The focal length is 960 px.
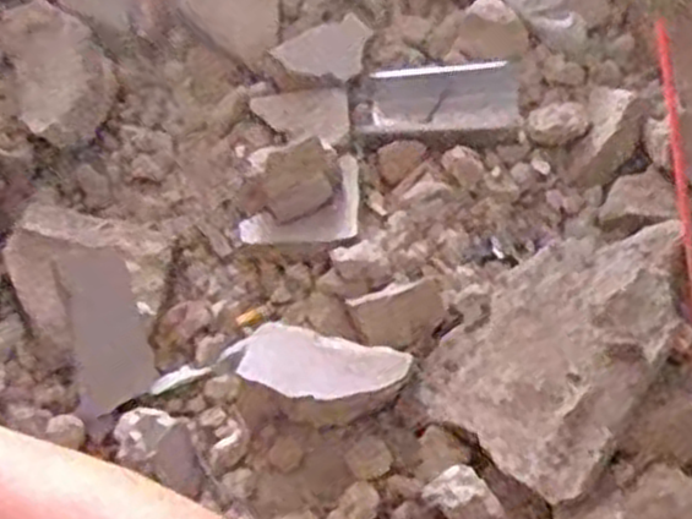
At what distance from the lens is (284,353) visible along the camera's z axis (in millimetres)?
735

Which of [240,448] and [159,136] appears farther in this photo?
[159,136]

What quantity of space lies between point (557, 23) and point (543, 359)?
14.29 inches

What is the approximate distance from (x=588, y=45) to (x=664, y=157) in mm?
165

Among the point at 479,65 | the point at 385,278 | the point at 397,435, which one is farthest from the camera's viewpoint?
the point at 479,65

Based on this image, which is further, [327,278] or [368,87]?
[368,87]

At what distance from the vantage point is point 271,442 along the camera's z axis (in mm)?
723

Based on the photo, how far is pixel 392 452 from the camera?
703 millimetres

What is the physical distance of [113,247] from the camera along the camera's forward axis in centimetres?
84.5

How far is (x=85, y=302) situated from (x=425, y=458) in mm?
324

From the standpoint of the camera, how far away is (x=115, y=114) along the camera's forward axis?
89.1 centimetres

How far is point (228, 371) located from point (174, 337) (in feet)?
0.209

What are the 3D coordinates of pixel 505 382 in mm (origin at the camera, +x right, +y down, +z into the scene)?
(115, 88, 698)

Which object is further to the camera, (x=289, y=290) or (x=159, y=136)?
(x=159, y=136)

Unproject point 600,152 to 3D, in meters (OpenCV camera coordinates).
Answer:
(0.219, -0.092, 0.815)

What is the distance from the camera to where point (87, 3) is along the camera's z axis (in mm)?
1038

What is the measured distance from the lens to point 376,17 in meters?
0.982

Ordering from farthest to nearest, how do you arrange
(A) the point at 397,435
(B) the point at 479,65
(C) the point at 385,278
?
1. (B) the point at 479,65
2. (C) the point at 385,278
3. (A) the point at 397,435

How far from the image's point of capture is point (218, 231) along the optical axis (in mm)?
840

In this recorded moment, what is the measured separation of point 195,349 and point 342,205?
167 mm

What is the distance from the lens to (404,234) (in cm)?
81.2

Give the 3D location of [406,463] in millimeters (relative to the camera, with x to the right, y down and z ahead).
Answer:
(43, 144, 696)

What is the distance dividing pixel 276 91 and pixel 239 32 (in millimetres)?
117
